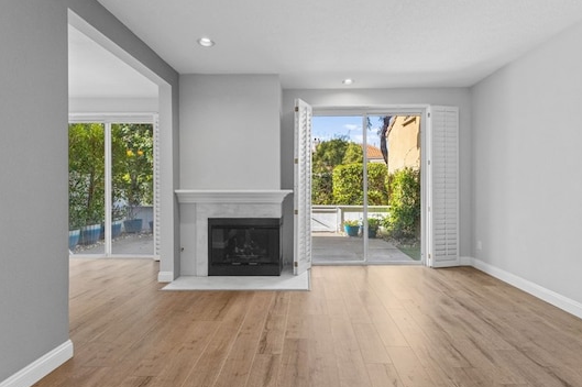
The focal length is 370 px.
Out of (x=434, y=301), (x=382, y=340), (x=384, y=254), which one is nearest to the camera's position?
(x=382, y=340)

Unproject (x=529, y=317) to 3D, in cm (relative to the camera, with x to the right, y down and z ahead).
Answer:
(211, 109, 327)

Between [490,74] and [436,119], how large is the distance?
34.8 inches

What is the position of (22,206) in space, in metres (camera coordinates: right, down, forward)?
(-1.50, 0.07, 2.11)

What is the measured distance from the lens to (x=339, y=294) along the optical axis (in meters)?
4.02

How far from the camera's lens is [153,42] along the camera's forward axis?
12.2 feet

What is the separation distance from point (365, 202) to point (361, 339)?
9.72ft

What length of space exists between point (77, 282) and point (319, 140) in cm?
373

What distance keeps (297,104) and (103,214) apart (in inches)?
148

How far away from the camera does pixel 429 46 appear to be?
3781mm

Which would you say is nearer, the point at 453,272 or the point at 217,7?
the point at 217,7

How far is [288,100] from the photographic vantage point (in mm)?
5497

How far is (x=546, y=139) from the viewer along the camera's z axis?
3697mm

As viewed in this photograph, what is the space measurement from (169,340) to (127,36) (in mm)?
2642

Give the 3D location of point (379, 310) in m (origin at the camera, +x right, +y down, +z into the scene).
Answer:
(0.82, 1.09, 3.48)

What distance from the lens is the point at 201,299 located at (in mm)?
3893

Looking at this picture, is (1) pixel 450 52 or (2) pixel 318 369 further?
(1) pixel 450 52

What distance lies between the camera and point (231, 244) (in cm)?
486

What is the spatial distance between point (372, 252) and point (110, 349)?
4.36 metres

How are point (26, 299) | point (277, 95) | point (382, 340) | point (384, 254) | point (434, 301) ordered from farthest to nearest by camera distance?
point (384, 254) → point (277, 95) → point (434, 301) → point (382, 340) → point (26, 299)

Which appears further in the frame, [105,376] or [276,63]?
[276,63]

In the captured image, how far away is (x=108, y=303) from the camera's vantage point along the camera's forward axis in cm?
376

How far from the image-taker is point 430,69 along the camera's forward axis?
14.9ft
